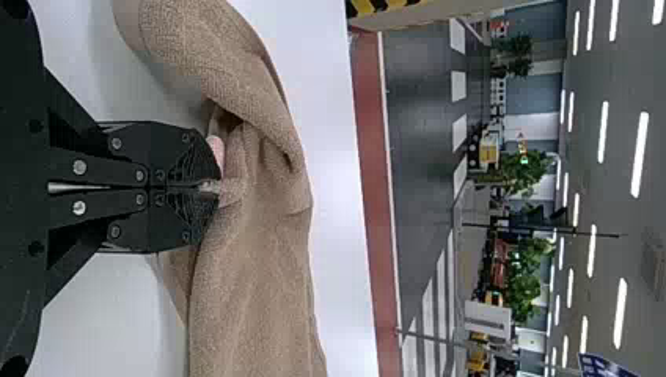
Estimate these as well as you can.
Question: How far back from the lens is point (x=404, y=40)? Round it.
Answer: It's 351 centimeters away.

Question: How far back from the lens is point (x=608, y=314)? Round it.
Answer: It's 607 centimeters away.

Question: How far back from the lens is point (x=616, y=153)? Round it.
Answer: It's 601 centimeters away.

